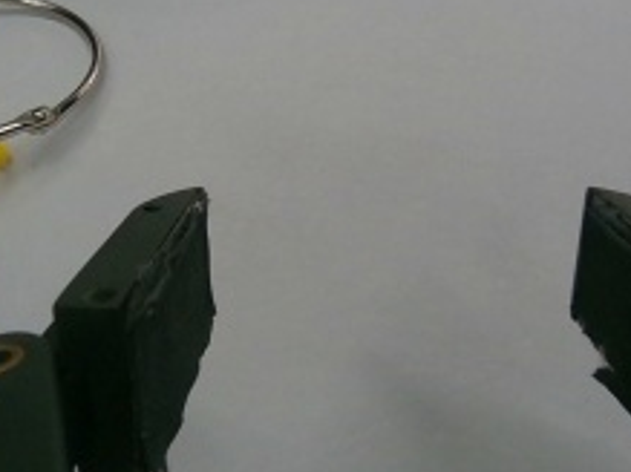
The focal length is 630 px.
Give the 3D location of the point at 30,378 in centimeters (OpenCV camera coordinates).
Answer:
(-2.9, 1.4, 6.5)

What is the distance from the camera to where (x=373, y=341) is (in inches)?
5.89

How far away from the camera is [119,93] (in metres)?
0.198

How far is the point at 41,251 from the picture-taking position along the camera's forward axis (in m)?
0.167

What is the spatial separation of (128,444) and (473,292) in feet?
0.337

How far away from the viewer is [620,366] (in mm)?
87

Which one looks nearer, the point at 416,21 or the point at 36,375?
the point at 36,375

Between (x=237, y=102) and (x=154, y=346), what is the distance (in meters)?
0.130

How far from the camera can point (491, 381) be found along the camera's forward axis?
14.3cm

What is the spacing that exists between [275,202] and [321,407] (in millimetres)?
58

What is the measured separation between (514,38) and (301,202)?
0.318 ft

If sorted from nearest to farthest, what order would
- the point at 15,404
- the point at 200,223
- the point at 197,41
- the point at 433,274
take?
1. the point at 15,404
2. the point at 200,223
3. the point at 433,274
4. the point at 197,41

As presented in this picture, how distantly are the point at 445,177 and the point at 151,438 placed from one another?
0.121 m

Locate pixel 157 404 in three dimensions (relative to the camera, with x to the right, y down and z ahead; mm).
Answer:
(-19, 20, 76)

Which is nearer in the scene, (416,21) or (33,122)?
(33,122)

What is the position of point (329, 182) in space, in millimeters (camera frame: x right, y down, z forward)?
(4, -15, 175)

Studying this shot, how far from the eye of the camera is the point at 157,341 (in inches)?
3.00

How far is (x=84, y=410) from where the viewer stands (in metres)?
0.072

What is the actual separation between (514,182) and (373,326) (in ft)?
0.195

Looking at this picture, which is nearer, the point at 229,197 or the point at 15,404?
the point at 15,404

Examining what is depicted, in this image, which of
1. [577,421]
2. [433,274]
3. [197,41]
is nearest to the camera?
[577,421]

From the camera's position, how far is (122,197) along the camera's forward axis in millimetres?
175

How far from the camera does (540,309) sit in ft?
0.498
